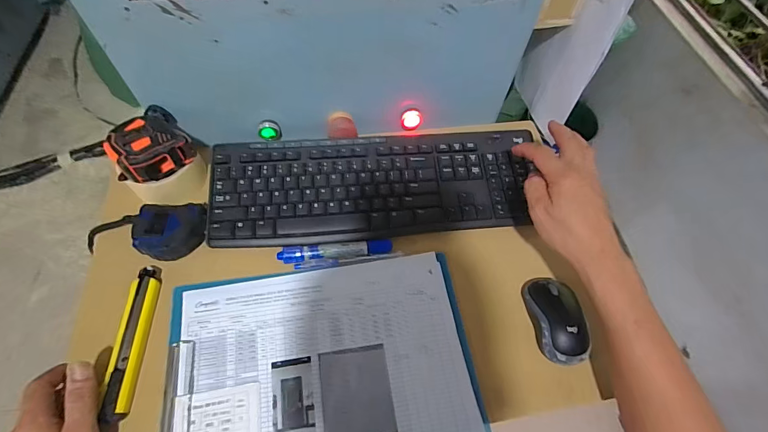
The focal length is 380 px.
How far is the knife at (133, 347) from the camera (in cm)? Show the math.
Opposite edges: (149, 266), (108, 427)
Physical size parallel to the image plane ≈ 17.4 cm
Size in the image = √((149 - 108)² + (427 - 266)²) = 166 px
Distance = focal length × physical size / size in the image = 380 × 17.4 / 166 = 39.8 cm
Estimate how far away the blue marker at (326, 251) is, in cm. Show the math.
Opposite edges: (276, 256), (392, 247)
Physical size parallel to the image plane ≈ 14.0 cm
Size in the image = √((392 - 276)² + (256 - 247)²) = 116 px
Distance = focal length × physical size / size in the image = 380 × 14.0 / 116 = 45.9 cm
